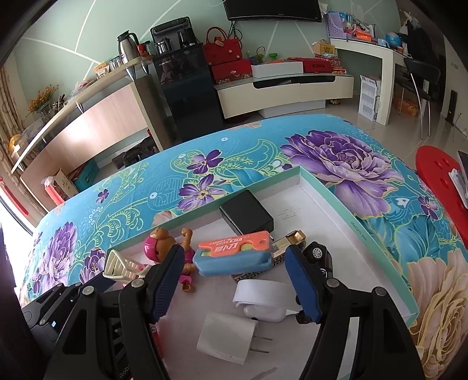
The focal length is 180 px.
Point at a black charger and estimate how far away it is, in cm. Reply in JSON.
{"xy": [244, 214], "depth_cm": 19.2}
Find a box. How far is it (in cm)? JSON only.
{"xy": [369, 104], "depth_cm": 105.6}
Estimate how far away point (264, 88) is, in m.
1.091
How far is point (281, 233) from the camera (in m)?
0.194
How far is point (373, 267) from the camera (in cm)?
13.3
